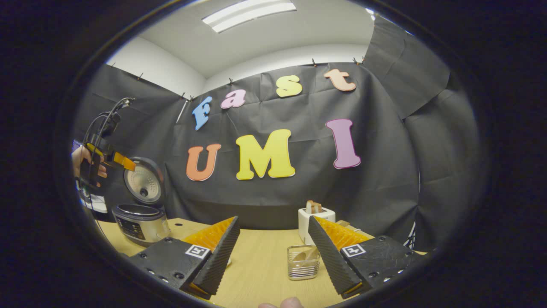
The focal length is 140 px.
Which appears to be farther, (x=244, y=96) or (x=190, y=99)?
(x=190, y=99)

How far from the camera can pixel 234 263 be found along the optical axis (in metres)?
0.347

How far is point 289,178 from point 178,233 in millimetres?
706

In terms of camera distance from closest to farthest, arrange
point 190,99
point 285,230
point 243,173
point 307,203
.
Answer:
1. point 307,203
2. point 285,230
3. point 243,173
4. point 190,99

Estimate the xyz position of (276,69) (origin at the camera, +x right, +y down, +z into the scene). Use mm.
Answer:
(47, -1056, 1040)

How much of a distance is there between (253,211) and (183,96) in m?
1.545

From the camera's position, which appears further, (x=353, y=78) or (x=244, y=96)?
(x=244, y=96)

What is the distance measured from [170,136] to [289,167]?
3.767 feet

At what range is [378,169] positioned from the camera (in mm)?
603

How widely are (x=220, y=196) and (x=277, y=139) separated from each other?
53.3 cm

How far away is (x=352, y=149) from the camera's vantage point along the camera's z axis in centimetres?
66.2

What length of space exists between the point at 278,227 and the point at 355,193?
47.0 cm

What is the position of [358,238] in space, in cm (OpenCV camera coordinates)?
(7.1, 6.6, 8.3)

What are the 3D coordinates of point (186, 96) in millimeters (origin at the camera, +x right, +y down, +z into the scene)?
(-982, -915, 1215)

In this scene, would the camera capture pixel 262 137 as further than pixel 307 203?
Yes

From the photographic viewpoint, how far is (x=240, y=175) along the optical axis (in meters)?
0.823

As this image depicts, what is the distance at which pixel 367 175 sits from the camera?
62.4 centimetres

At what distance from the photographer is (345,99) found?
727 millimetres

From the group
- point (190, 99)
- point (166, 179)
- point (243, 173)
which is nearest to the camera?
point (243, 173)

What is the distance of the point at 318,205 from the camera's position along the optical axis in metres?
0.560

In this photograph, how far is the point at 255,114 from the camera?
2.992 feet

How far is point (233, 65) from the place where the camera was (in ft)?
6.445

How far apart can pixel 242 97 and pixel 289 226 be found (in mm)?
1108
